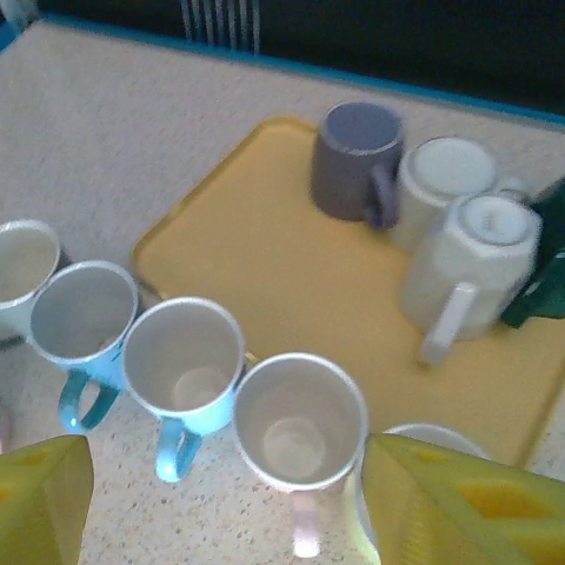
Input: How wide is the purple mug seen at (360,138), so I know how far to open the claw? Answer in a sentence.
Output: I'd estimate 7.4 cm.
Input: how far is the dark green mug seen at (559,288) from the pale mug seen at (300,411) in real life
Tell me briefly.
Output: ~22.1 cm
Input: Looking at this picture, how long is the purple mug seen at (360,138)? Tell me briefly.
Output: Looks like 11.1 cm.
